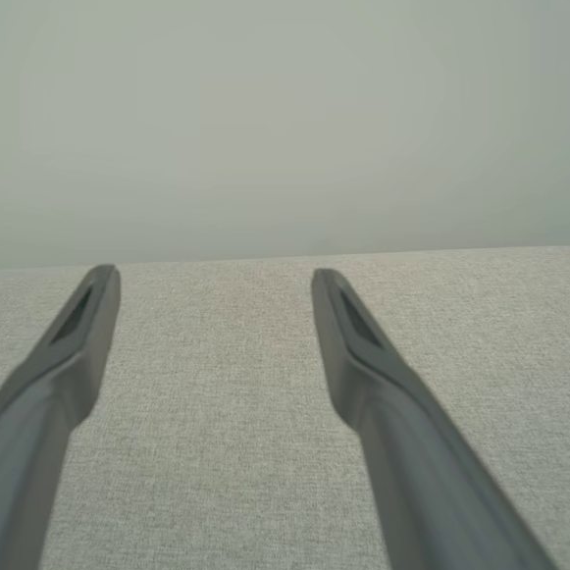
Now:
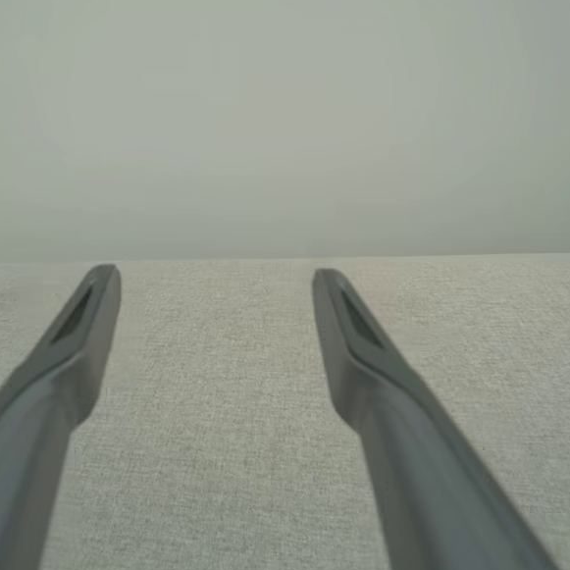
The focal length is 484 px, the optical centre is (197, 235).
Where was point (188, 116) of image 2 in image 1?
[134, 124]
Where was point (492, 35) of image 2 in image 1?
[413, 49]
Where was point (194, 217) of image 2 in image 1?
[143, 222]
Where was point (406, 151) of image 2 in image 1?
[340, 156]
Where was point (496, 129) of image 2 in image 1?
[421, 136]
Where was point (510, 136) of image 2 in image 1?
[433, 142]
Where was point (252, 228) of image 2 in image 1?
[199, 232]
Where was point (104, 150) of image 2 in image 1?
[52, 158]
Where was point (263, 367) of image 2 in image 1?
[198, 360]
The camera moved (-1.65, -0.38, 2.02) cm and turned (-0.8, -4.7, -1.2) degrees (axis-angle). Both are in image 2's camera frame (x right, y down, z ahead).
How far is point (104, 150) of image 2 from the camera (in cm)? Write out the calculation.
Match in image 1: (52, 158)
Lens distortion: small
Without the rotation = (52, 158) rotated by (0.8, 4.7, 1.2) degrees = (96, 150)
Shift in x = 96 − 104 = -8 px, too small to triangulate
Estimated depth ≈ 71.2 cm
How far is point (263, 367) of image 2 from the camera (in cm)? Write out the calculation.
Match in image 1: (198, 360)
Lens distortion: small
Without the rotation = (198, 360) rotated by (0.8, 4.7, 1.2) degrees = (235, 354)
Shift in x = 235 − 263 = -28 px
Pixels from centre = 235 − 197 = 38 px
Depth = (focal length × move right − pixels from centre × move ahead) / shift = (484 × (-1.65) − 38 × 2.02) / (-28) = (-798.6 − 76.76) / (-28) = -875.36 / (-28) = 31.3 cm
